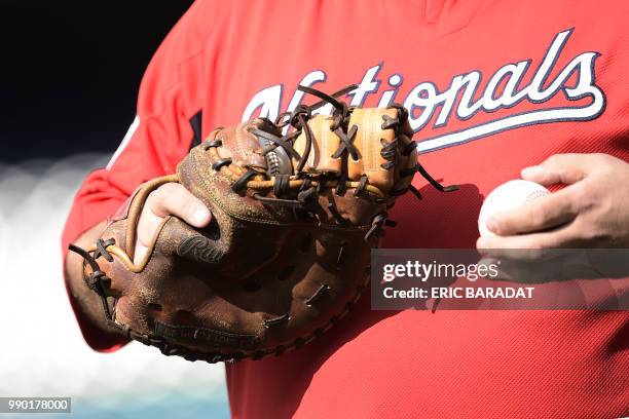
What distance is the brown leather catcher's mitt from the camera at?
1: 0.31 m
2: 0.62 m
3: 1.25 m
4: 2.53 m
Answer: 3: 1.25 m
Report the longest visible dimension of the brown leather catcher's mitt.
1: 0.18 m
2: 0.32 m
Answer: 2: 0.32 m
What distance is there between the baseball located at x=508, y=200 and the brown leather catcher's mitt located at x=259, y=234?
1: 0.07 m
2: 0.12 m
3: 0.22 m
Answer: 3: 0.22 m
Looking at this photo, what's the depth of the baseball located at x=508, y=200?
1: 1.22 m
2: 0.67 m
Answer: 1: 1.22 m
